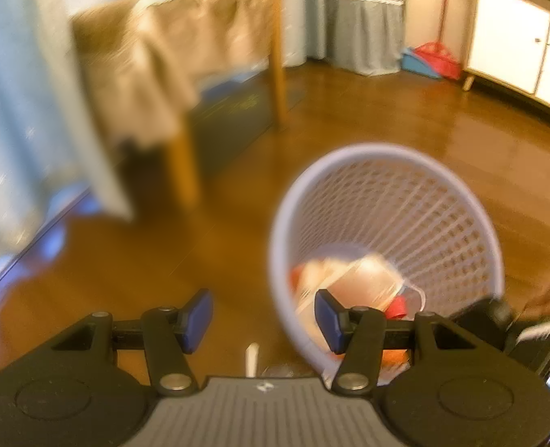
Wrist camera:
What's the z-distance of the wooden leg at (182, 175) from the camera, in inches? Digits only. 21.0
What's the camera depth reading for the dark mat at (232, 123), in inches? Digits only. 33.5
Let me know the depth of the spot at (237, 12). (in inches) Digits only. 17.3
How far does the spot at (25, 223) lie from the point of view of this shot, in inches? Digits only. 18.6
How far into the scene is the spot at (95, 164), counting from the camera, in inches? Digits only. 17.2
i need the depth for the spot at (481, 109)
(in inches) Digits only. 39.1
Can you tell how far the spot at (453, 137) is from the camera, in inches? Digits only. 31.8
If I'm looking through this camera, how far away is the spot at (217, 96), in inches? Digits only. 39.5
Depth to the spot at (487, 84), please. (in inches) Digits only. 44.5
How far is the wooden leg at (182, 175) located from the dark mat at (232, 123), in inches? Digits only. 15.0
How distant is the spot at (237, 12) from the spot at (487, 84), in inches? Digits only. 54.4
